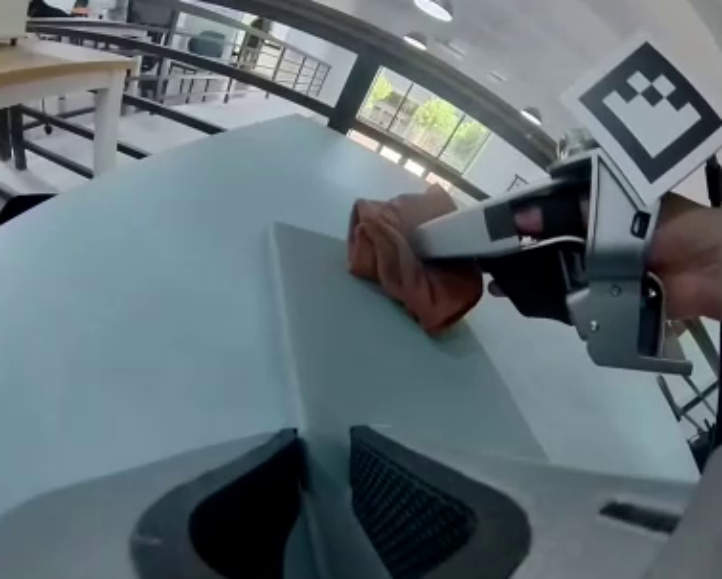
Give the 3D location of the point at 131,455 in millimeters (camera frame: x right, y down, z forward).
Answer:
(-76, 58, 72)

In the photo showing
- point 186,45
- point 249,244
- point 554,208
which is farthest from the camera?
point 186,45

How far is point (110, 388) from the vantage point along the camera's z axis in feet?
0.267

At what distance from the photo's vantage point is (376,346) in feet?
0.523

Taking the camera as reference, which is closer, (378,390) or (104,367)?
(104,367)

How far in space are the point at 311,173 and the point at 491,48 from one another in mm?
6377

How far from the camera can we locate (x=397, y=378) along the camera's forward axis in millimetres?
152

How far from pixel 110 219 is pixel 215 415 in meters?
0.136

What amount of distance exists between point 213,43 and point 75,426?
377.1 centimetres

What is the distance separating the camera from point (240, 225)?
0.190m

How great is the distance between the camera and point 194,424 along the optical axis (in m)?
0.091

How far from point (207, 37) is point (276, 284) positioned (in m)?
3.744

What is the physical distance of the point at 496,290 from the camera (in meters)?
0.218

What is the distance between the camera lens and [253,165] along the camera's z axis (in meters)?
0.274

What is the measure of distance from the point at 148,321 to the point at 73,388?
43mm

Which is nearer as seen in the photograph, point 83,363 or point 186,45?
point 83,363

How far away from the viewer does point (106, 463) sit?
0.065 meters

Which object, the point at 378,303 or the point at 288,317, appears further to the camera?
the point at 378,303

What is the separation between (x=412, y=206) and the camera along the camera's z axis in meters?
0.201

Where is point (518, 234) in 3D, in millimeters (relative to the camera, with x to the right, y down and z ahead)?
(86, -29, 150)

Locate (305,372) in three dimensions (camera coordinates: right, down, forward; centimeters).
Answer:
(-2.4, 3.8, 12.6)

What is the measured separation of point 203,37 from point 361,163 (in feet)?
11.160

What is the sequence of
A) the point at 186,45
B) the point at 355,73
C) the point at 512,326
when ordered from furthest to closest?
the point at 186,45
the point at 355,73
the point at 512,326
